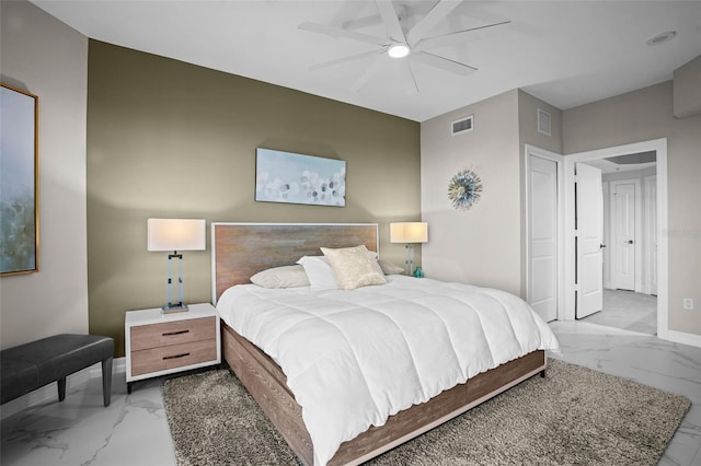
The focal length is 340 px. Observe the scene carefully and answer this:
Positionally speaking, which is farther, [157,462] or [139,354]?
[139,354]

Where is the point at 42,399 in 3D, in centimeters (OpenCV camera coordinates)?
(-221, 120, 244)

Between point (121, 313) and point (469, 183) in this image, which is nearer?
point (121, 313)

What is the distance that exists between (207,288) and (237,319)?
35.8 inches

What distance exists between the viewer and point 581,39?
9.79 ft

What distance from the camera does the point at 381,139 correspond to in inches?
189

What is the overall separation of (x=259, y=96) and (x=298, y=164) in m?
0.84

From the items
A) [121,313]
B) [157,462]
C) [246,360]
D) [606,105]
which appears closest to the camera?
[157,462]

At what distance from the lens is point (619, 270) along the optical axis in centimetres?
688

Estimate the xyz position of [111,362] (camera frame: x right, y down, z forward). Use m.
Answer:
(-1.69, 0.91, 2.40)

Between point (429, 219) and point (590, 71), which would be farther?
point (429, 219)

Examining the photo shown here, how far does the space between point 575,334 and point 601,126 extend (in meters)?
2.63

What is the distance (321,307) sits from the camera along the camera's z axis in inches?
89.8

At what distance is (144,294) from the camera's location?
10.1 feet

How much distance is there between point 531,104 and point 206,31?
3.69 m

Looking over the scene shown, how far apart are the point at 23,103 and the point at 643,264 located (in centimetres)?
902

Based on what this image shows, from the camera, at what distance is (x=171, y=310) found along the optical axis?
9.36 feet

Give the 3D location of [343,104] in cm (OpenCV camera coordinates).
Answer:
(-9, -167, 441)

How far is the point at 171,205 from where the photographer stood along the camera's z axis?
10.6 ft

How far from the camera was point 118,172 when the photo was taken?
117 inches

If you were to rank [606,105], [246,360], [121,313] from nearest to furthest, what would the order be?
[246,360], [121,313], [606,105]

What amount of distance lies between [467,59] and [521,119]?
119cm

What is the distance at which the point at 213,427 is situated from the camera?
82.7 inches
